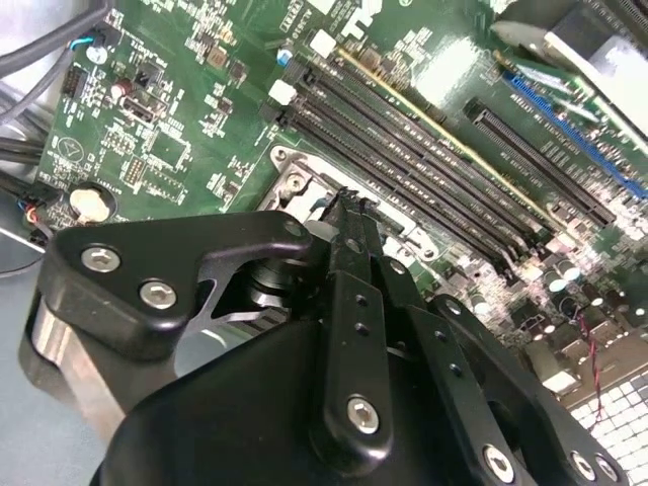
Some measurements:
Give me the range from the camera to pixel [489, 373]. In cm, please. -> 9.9 centimetres, roughly.
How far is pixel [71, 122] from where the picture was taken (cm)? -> Somewhere near 18.6 centimetres.
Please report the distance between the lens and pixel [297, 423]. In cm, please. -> Roughly 6.4 centimetres from the viewpoint.
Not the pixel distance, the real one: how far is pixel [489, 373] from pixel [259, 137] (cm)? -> approx 13.8 centimetres
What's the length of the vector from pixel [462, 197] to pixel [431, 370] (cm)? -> It comes to 13.5 centimetres.
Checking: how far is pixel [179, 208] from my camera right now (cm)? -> The depth is 20.8 centimetres.
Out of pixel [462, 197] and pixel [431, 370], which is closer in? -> Pixel [431, 370], it seems.
